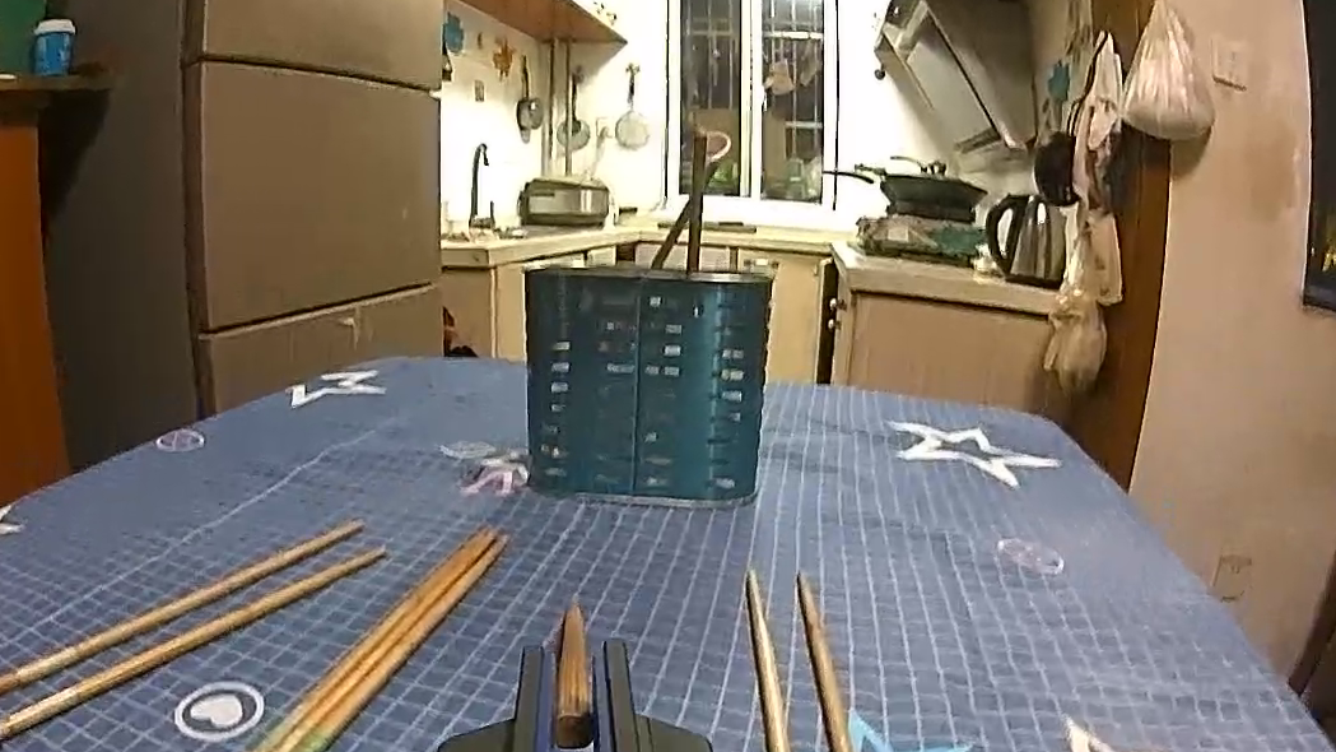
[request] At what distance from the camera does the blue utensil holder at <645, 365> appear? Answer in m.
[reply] 0.455 metres, roughly.
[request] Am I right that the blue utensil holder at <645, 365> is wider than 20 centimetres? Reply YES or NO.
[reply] NO
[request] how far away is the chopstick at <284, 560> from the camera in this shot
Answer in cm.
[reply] About 38.9 centimetres from the camera.
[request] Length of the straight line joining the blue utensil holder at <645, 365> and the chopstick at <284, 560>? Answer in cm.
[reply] That's roughly 23.0 centimetres.
